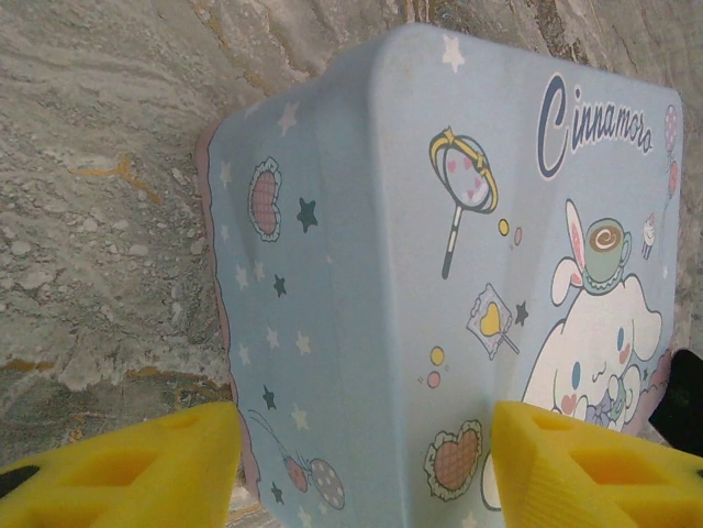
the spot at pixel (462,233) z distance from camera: 8.0 centimetres
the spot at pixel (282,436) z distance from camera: 10.8 centimetres
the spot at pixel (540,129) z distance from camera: 9.4 centimetres
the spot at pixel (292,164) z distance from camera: 8.2 centimetres
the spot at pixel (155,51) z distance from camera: 11.1 centimetres
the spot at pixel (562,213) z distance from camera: 10.5 centimetres
